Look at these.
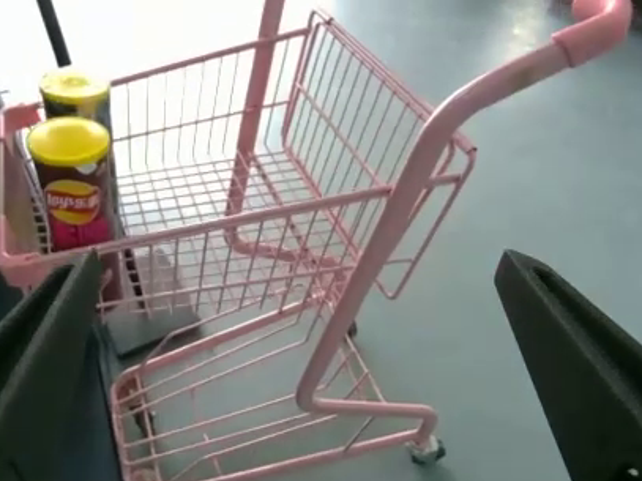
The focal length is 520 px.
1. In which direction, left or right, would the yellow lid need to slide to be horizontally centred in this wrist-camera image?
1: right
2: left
1
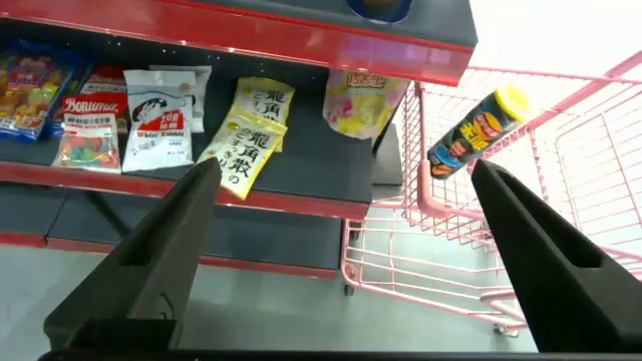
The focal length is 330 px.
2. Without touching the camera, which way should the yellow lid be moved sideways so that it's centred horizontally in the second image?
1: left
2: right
1
